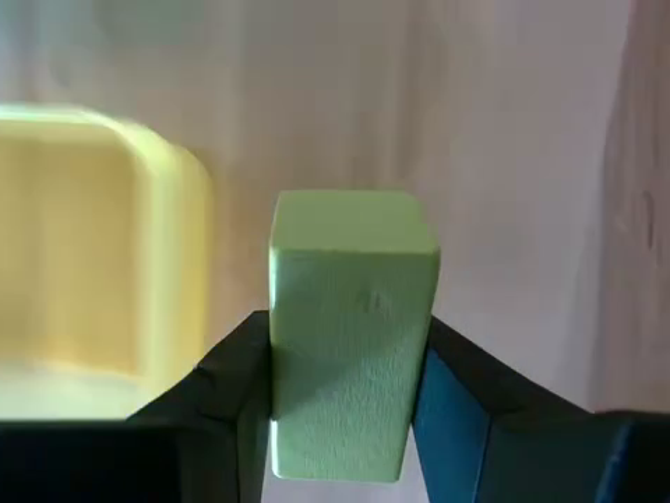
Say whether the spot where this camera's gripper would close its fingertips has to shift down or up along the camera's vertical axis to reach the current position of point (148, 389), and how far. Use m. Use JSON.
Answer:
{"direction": "down", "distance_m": 0.045}

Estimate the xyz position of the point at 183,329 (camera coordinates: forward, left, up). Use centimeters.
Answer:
(19.6, 6.8, -3.5)

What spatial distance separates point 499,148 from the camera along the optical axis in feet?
0.544

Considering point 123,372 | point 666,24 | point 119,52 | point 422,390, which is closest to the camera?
point 422,390

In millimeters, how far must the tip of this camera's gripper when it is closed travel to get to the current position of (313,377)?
23

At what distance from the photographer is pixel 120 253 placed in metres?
0.193

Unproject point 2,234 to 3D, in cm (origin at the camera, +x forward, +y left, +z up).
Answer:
(19.7, 15.5, 0.8)

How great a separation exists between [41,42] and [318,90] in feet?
0.397

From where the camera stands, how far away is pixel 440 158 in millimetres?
168

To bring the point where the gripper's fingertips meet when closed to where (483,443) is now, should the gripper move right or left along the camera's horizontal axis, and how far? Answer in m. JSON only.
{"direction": "right", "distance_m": 0.021}

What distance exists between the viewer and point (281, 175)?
179 mm

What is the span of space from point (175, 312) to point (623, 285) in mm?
177

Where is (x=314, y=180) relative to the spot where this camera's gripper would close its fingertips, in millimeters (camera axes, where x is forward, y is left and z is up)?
(66, 9, 47)

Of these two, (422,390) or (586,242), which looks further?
(586,242)

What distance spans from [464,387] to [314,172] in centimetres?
11.9

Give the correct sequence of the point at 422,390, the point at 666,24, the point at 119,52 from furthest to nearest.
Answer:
the point at 119,52
the point at 666,24
the point at 422,390

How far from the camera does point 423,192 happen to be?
0.561 feet

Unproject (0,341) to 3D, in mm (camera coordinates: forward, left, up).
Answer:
(207, 164, -44)

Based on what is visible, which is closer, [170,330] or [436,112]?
[436,112]

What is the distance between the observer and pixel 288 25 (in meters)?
0.170

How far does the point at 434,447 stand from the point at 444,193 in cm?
10.7

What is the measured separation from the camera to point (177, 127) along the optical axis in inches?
7.10

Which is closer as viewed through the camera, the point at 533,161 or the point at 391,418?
the point at 391,418

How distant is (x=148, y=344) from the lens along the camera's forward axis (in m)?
0.200

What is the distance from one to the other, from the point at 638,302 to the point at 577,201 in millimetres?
43

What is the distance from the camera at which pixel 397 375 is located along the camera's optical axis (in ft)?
0.288

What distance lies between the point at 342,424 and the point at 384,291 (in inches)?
1.25
